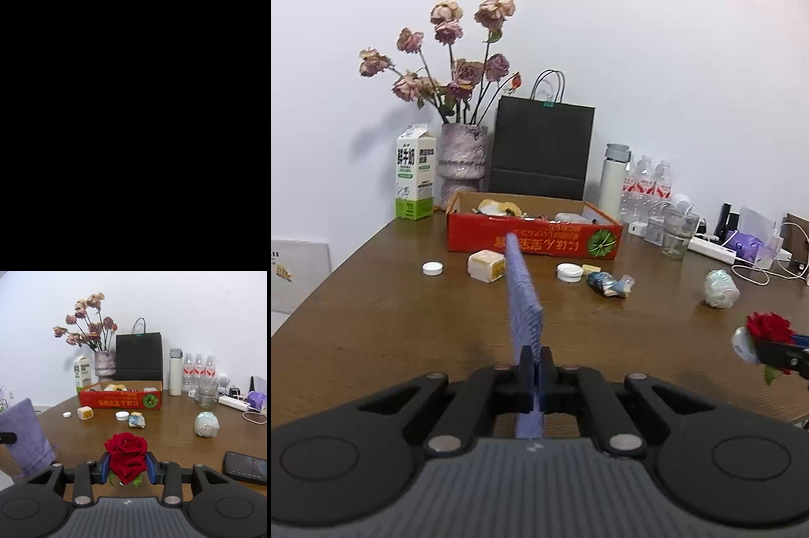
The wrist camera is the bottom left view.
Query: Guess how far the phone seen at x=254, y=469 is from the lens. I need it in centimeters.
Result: 19.7
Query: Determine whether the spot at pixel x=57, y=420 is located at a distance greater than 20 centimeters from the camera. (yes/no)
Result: Yes
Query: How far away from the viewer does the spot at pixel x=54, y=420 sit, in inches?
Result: 19.4
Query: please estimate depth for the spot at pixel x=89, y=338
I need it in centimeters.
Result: 72.2
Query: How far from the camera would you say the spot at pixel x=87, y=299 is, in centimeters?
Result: 55.2
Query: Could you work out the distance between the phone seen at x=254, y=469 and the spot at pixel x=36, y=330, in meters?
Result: 1.527
